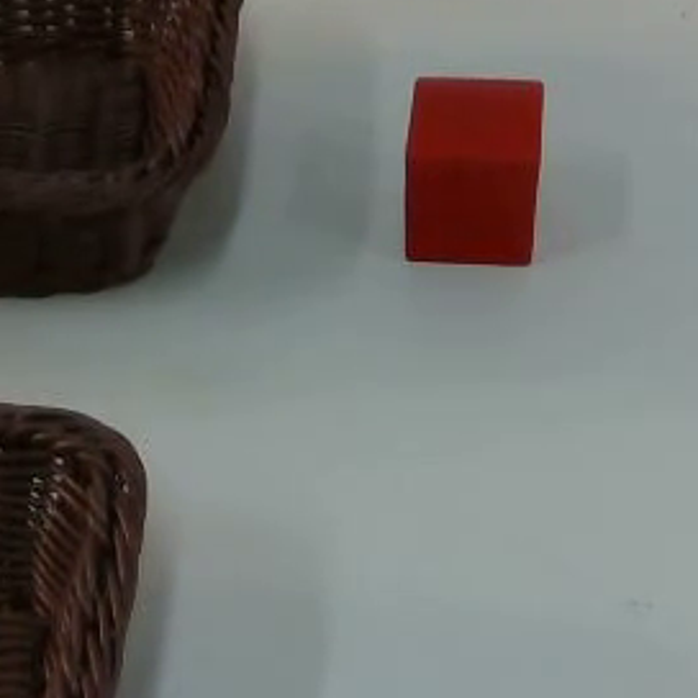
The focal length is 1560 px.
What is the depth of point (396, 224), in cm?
61.6
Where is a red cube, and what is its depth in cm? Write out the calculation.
Position in the image: (478, 129)
Endpoints: (468, 263), (477, 81)
Span in pixels = sqrt((477 - 468)^2 + (263 - 81)^2) = 182 px
Actual span: about 6.7 cm
Depth = focal length * actual span / span in pixels = 1560 * 6.7 / 182 = 57.4 cm
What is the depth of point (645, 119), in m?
0.65
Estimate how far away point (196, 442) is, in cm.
54.3
